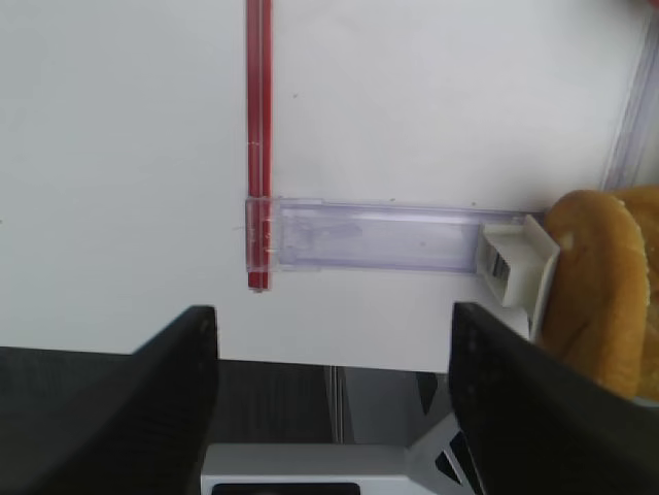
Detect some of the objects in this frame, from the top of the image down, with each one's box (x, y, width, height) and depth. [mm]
1. clear plastic strip: [601, 13, 58, 178], 230 mm
2. bread bun: [540, 191, 109, 207], 169 mm
3. clear plastic strip: [246, 199, 280, 74], 251 mm

